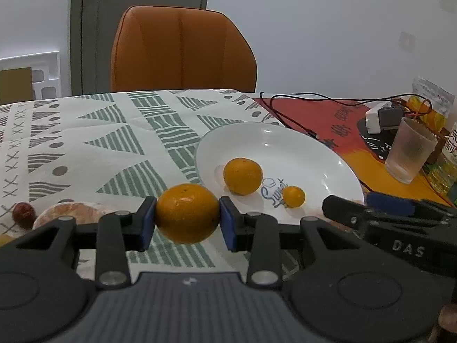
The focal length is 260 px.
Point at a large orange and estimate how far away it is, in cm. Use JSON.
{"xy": [187, 210], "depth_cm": 12.1}
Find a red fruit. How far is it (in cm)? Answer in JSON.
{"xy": [24, 215], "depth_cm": 19.3}
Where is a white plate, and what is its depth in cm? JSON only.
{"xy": [289, 157], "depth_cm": 33.3}
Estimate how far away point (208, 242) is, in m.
0.222
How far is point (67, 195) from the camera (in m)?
0.241
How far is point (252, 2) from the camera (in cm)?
118.2
